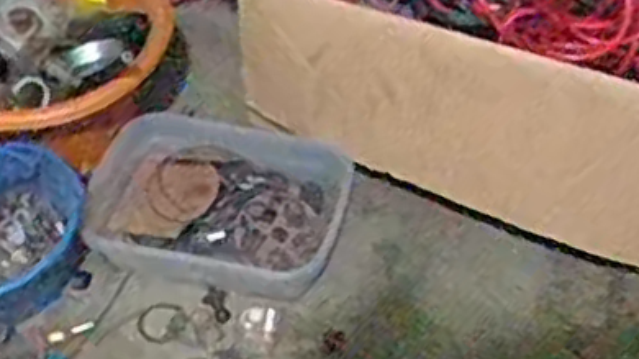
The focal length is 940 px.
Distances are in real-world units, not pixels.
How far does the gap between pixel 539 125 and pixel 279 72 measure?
261 millimetres

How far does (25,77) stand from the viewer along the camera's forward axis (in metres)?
0.877

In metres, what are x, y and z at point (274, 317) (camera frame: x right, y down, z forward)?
(-0.043, 0.130, 0.889)

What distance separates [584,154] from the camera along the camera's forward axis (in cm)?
87.0

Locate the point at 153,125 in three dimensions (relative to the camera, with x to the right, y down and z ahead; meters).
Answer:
(-0.172, -0.056, 0.984)

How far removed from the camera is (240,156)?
0.984 m

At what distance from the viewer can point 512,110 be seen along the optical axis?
33.93 inches

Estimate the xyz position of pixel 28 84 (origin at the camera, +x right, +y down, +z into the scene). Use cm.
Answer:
(-26.7, -8.7, 87.5)

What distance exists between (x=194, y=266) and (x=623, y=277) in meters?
0.422

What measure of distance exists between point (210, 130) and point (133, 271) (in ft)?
0.585

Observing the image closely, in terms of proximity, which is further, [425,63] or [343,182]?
[343,182]

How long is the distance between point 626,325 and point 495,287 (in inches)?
5.21

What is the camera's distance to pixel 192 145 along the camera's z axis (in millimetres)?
989

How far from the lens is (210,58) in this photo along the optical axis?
46.00 inches

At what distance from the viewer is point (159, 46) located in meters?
0.934

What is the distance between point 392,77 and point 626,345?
346mm

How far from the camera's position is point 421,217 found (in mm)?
966

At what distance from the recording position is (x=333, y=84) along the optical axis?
915 mm

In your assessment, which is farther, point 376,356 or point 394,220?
point 394,220

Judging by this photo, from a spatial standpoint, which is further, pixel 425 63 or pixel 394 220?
pixel 394 220
